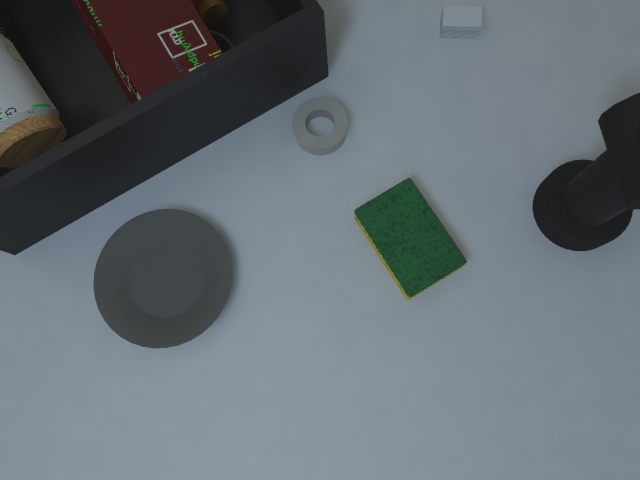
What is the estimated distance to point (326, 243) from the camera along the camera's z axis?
599 mm

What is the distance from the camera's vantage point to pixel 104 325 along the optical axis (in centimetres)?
59.2

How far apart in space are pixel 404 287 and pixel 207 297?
20.2 cm

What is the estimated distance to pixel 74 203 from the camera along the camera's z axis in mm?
587

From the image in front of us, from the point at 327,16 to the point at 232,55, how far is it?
19.0 cm

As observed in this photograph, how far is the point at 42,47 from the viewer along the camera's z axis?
66.8 centimetres

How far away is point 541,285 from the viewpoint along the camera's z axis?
1.896 ft

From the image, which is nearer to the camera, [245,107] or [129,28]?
[129,28]

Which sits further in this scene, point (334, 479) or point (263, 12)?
point (263, 12)

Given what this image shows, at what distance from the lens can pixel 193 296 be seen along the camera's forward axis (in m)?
0.590

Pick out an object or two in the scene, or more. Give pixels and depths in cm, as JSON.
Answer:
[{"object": "plate", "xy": [163, 278], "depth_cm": 59.6}]

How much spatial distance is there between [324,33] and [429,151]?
0.168m

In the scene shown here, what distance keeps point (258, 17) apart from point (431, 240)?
1.099 feet

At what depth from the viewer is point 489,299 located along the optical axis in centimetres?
57.7

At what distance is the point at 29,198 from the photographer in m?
0.535

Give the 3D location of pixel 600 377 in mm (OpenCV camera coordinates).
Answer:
(276, 135, 554)

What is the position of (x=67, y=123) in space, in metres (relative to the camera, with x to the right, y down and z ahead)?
(-0.289, -0.133, 0.644)

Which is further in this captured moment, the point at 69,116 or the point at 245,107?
the point at 69,116
